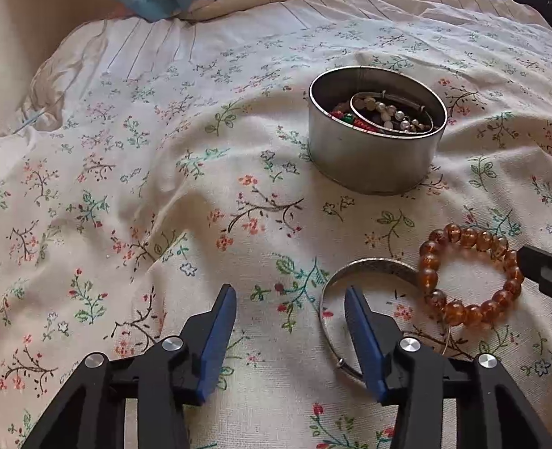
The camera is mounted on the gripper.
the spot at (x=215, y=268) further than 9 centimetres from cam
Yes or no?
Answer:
Yes
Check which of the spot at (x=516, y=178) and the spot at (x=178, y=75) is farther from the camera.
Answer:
The spot at (x=178, y=75)
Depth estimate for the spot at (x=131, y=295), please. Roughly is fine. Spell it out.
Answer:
Sixteen centimetres
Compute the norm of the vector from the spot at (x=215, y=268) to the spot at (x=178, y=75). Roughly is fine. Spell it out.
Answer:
Thirty-five centimetres
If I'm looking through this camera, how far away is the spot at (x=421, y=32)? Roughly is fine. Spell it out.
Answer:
Thirty centimetres
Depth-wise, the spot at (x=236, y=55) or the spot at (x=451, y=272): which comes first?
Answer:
The spot at (x=451, y=272)
